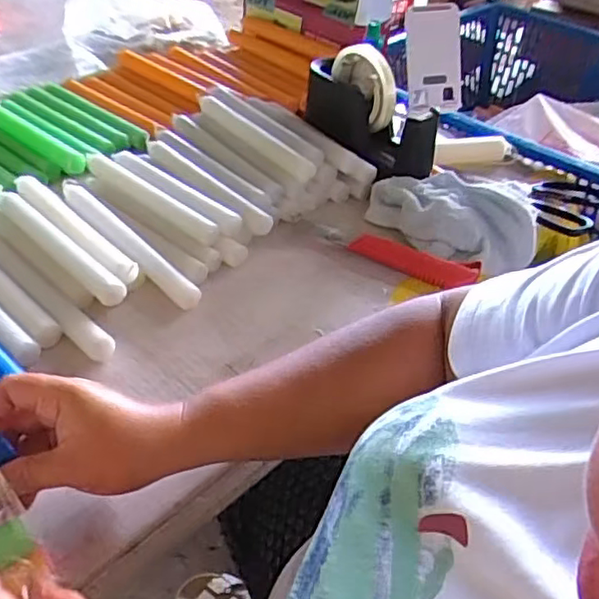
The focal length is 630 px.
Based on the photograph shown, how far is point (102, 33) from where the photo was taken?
3.121 feet

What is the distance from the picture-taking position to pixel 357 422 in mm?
399

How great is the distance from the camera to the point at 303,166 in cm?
67.3

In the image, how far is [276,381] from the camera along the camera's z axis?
399mm

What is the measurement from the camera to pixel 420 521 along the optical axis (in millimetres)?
265

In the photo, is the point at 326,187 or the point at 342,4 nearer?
the point at 326,187

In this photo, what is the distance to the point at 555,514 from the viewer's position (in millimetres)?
221

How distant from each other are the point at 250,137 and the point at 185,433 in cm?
40.3

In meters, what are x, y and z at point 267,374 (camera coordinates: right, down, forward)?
(-0.021, 0.049, 0.406)

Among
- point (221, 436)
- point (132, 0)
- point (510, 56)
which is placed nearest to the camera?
point (221, 436)

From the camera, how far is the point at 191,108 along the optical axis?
0.774 meters

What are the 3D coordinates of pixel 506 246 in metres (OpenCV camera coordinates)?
(0.200, -0.051, 0.605)

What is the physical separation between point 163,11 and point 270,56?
0.221 m

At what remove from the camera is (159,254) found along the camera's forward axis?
22.54 inches

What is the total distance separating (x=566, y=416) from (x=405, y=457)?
75 millimetres

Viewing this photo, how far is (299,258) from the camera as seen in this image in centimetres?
60.3

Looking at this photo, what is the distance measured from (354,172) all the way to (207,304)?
0.234 meters

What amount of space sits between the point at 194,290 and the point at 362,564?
326 mm

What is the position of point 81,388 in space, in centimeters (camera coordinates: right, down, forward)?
(-13.0, 5.3, 37.2)

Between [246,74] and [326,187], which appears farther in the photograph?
[246,74]

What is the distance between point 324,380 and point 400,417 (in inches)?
3.14

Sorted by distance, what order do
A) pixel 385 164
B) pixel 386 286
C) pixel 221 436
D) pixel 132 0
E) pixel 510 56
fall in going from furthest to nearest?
pixel 510 56, pixel 132 0, pixel 385 164, pixel 386 286, pixel 221 436
